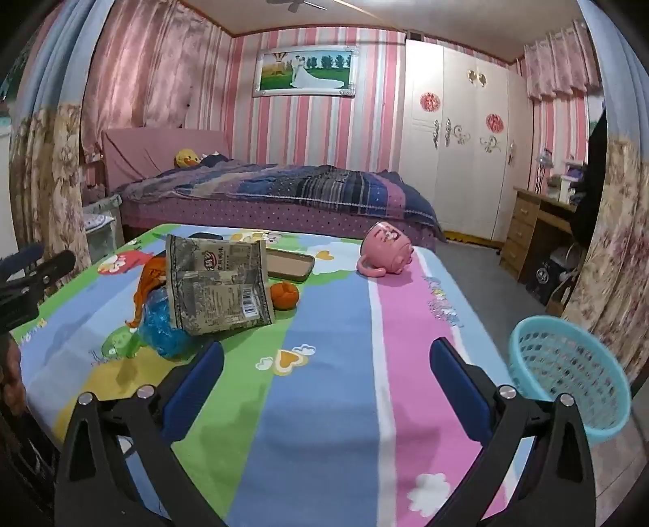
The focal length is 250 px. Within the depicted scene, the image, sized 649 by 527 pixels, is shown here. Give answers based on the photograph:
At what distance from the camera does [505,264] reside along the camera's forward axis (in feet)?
6.03

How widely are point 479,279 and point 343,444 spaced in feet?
6.05

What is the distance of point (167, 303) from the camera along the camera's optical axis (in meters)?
0.20

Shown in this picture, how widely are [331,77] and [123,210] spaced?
2.69m

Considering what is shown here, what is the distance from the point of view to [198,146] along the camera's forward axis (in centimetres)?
234.6

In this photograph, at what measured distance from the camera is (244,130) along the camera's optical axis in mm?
2854

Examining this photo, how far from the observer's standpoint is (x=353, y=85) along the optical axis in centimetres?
244.9

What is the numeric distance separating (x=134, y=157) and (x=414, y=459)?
2380mm

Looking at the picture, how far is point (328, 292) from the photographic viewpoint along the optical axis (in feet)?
1.17

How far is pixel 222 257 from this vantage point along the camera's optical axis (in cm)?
24.6

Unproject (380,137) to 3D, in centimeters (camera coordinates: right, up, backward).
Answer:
(66.5, 155.5, -268.6)

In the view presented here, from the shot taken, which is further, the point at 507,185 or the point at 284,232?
the point at 507,185

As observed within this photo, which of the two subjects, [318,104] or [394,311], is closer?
[394,311]

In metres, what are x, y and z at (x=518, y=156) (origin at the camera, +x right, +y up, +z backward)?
(2.117, 1.202, -1.925)

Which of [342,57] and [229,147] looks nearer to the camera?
[342,57]

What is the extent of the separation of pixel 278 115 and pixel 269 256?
3021mm

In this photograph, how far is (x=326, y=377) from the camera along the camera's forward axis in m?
0.22

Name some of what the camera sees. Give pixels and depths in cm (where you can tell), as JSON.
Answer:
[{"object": "tipped pink mug", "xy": [387, 253], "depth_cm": 39.9}, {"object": "grey printed snack bag", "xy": [219, 283], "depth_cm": 23.9}, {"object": "turquoise basket", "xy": [568, 377]}, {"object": "cartoon-print cloth", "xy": [333, 389], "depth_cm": 20.5}]
